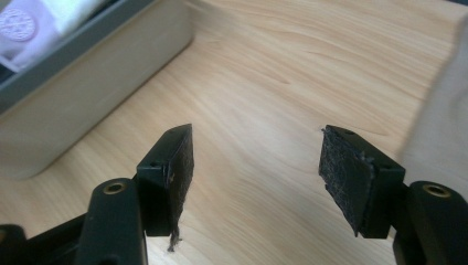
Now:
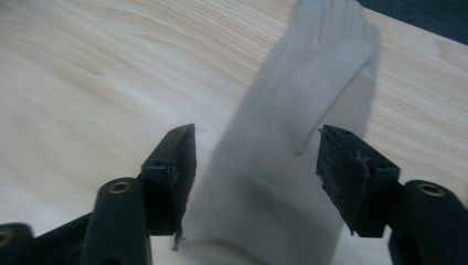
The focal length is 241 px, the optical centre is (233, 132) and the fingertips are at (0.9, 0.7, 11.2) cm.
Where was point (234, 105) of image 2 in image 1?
[410, 115]
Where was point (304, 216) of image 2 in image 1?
out of view
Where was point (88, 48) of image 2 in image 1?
[274, 62]
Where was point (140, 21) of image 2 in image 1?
[312, 42]
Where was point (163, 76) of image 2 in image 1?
[341, 88]
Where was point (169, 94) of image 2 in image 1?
[349, 102]
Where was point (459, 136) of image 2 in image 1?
out of view
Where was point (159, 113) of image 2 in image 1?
[344, 117]
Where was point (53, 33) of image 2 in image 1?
[244, 50]
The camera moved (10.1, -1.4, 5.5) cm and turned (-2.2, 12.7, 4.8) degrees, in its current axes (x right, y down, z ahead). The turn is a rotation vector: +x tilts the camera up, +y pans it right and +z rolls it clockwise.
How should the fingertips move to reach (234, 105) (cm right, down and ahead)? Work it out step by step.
Match in image 1: (410, 115)
Lens distortion: small
With the camera's turn undone = (410, 115) rotated by (2.2, -12.7, -4.8) degrees = (337, 97)
Shift in x = 337 - 234 = 103 px
Pixels from centre = 337 - 233 = 104 px
Depth = (focal length * move right - pixels from centre * move ahead) / shift = (241 * 10.1 - 104 * 5.5) / 103 = (2434.1 - 572) / 103 = 1862.1 / 103 = 18.1 cm
Right of the camera = (x - centre x) * depth / focal length = (234 - 233) * 18.1 / 241 = 0.1 cm
Down from the camera = (y - centre y) * depth / focal length = (105 - 132) * 18.1 / 241 = -2.0 cm
From the fingertips = (right, down, depth) - fingertips = (0.1, -2.0, 18.1) - (0.9, 0.7, 11.2) = (-0.8, -2.7, 6.9) cm
Would closing now pinch that exact spot? no
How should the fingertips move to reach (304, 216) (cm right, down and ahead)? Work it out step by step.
Match in image 1: out of view, so can't triangulate
Estimated depth: about 14.5 cm
Right of the camera = (x - centre x) * depth / focal length = (304 - 233) * 14.5 / 241 = 4.3 cm
Down from the camera = (y - centre y) * depth / focal length = (216 - 132) * 14.5 / 241 = 5.1 cm
From the fingertips = (right, down, depth) - fingertips = (4.3, 5.1, 14.5) - (0.9, 0.7, 11.2) = (3.4, 4.4, 3.3) cm
Would closing now pinch that exact spot? no
